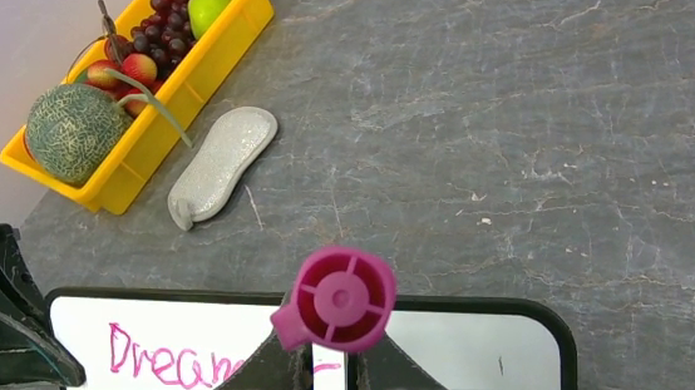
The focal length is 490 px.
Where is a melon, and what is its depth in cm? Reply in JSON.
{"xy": [74, 126], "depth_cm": 52.3}
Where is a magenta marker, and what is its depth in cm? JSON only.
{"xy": [339, 307], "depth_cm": 8.4}
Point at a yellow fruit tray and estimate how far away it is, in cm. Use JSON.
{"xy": [149, 138], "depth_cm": 56.7}
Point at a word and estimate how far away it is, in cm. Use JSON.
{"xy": [172, 369], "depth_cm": 26.6}
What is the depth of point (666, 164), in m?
0.344
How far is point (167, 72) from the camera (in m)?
0.620
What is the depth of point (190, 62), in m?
0.573
